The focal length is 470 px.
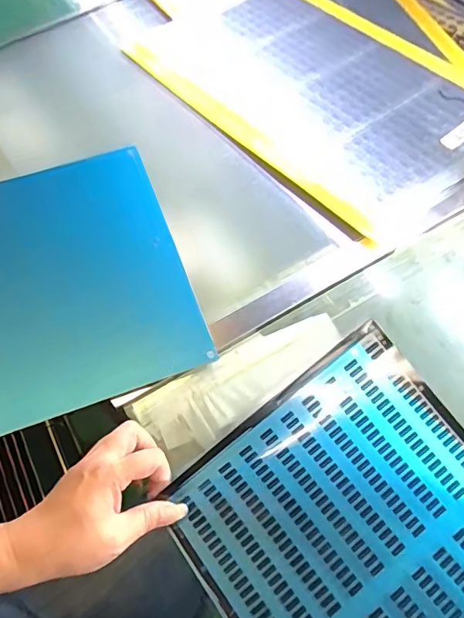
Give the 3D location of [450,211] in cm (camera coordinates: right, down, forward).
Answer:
(25.4, -11.3, 55.1)

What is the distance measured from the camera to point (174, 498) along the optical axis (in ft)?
1.265

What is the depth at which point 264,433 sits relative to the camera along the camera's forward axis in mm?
386

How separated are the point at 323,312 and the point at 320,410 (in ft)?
0.451

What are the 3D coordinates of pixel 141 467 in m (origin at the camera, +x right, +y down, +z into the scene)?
(-0.071, 0.125, 0.367)

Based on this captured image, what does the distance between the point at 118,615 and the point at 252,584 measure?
170mm

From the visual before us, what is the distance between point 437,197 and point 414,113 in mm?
152

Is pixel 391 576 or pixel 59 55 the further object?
pixel 59 55

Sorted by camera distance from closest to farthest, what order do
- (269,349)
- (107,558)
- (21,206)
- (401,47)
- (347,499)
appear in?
(107,558)
(347,499)
(269,349)
(21,206)
(401,47)

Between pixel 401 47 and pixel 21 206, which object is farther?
pixel 401 47

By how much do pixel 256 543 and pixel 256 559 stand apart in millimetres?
12

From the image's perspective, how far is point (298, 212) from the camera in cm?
56.3

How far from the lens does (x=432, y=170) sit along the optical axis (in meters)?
0.576

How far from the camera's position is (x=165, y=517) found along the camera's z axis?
375 millimetres

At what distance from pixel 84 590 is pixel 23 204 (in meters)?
0.441

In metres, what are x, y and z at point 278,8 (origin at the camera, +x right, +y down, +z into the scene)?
(0.076, -0.485, 0.804)

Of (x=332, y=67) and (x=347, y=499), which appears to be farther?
(x=332, y=67)

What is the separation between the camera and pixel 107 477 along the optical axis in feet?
1.155

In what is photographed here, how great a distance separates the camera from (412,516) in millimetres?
364

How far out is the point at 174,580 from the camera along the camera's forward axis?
482 millimetres

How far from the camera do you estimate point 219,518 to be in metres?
0.381

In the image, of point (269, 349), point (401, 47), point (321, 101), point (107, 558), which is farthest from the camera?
point (401, 47)

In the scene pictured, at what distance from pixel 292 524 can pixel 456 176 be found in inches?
17.58
